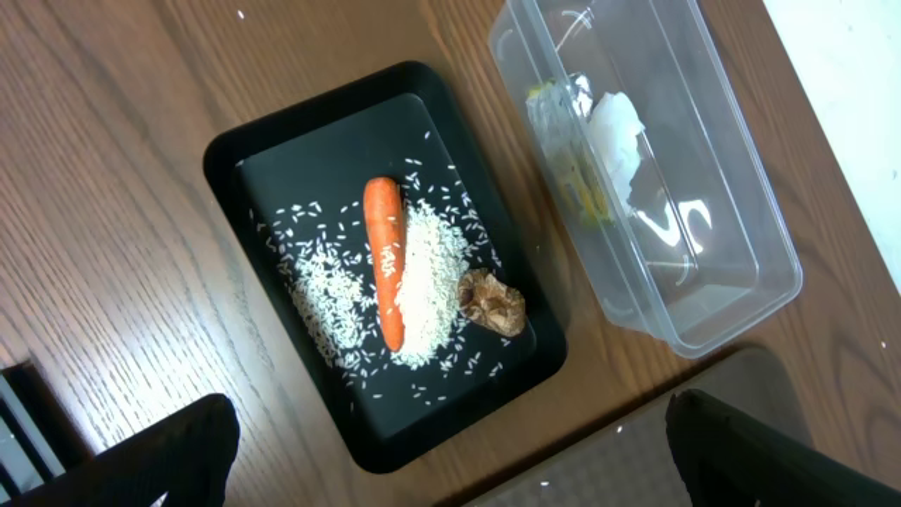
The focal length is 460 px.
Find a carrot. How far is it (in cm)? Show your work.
Location: (383, 209)
Opposite edges: (378, 177), (402, 345)
Apparent size = √((402 - 378)² + (345 - 177)²) = 170 px
Real size ≈ 13.4 cm
Distance from the camera = focal length × real size / apparent size = 460 × 13.4 / 170 = 36.3 cm
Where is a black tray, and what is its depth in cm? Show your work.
Location: (299, 157)
Opposite edges: (309, 100), (477, 419)
Apparent size = √((477 - 309)² + (419 - 100)²) = 361 px
Real size ≈ 28.5 cm
Distance from the camera = focal length × real size / apparent size = 460 × 28.5 / 361 = 36.3 cm
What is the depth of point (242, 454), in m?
0.348
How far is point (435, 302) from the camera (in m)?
0.376
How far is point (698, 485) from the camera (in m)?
0.086
